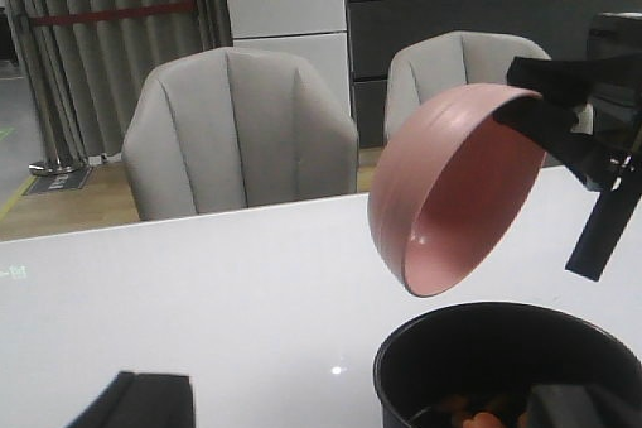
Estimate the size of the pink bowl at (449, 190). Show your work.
Real size ≈ 11.8 cm
Edge pixels: (401, 281), (499, 85)
Apparent size = √((499 − 401)² + (281 − 85)²) = 219 px
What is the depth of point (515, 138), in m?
0.38
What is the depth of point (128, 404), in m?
0.09
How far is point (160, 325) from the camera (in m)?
0.65
